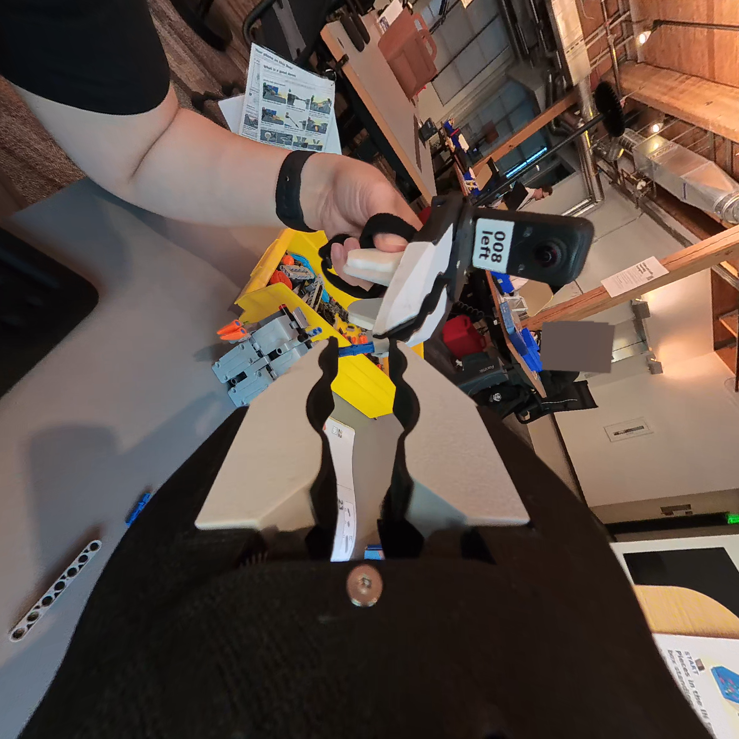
Q: Is it the case that the blue pin seen at (354, 351) is closer to the camera than the parts bin seen at (360, 383)? (yes/no)
A: yes
Q: From where this photo was taken, how far away is pixel (242, 390)? (in meters) Roughly is fine. Reply in plain English.
A: Roughly 0.33 meters.
Q: The grey model seen at (259, 356) — depth? (in meters) Roughly is fine. Reply in plain English.
A: Close to 0.31 meters.
Q: Which has the lower depth value, pixel (407, 722) or the white beam seen at (56, 587)? Reply in plain English.
A: Looks like pixel (407, 722).
Q: Straight-line distance, pixel (82, 310) to the white beam seen at (56, 587)? (in meters) Roughly is fine. Reply in plain English.
A: I'd say 0.20 meters.
Q: From the camera's point of view, which is nearer: pixel (522, 280) or pixel (82, 310)? Reply in plain English.
A: Pixel (82, 310), by the look of it.
